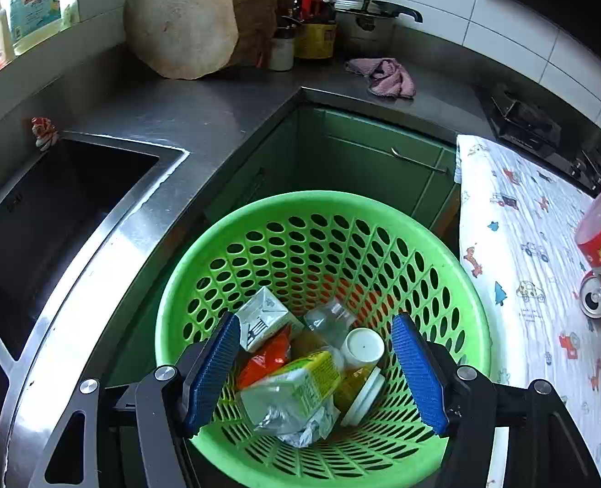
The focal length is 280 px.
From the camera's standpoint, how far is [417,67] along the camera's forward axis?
72.5cm

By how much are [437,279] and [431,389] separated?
20.8 cm

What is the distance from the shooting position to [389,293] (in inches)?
12.50

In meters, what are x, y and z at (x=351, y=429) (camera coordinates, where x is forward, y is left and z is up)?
(0.289, -0.059, -0.228)

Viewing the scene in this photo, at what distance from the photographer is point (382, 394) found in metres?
0.32

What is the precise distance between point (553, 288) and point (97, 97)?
3.116 ft

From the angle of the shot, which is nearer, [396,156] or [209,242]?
[209,242]

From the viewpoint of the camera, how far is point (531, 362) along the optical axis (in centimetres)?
18.3

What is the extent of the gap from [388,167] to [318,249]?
0.37 metres

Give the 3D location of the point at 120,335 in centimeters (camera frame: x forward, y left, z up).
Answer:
(22.7, 18.0, -9.0)

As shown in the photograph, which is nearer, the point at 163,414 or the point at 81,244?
the point at 163,414

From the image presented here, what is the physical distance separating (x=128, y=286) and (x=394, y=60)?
70.3cm

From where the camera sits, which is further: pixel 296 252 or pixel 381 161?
pixel 381 161

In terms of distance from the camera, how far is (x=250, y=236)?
275 millimetres

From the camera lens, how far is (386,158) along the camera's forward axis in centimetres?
57.7

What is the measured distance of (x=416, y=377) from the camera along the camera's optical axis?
8.3cm

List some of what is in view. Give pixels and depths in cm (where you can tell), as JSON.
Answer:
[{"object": "white-capped bottle", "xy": [362, 347]}, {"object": "carton", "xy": [296, 384], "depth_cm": 21.8}]

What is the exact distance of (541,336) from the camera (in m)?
0.20
